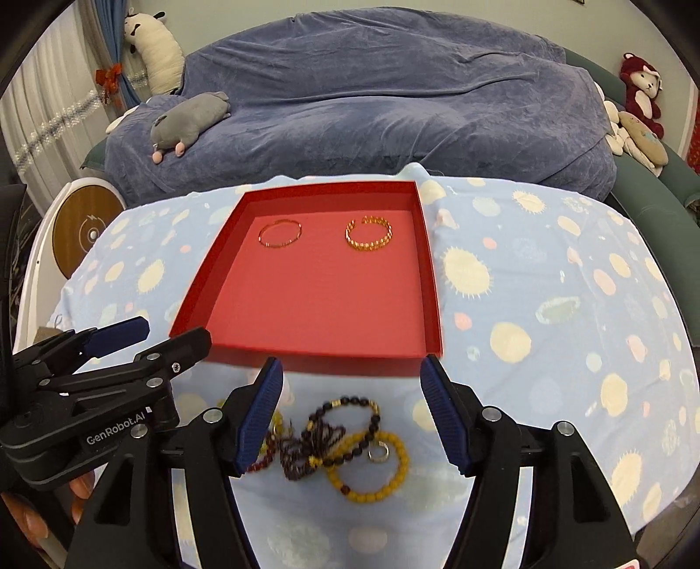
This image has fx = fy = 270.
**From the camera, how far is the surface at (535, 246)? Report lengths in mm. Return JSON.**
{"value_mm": 309}

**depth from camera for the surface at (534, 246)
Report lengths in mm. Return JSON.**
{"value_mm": 309}

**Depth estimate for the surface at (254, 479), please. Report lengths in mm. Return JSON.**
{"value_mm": 180}

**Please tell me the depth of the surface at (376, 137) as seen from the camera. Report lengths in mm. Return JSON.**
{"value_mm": 753}

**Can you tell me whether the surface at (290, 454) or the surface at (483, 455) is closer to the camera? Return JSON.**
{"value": "surface at (483, 455)"}

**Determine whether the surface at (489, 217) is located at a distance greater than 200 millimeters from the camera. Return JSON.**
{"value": true}

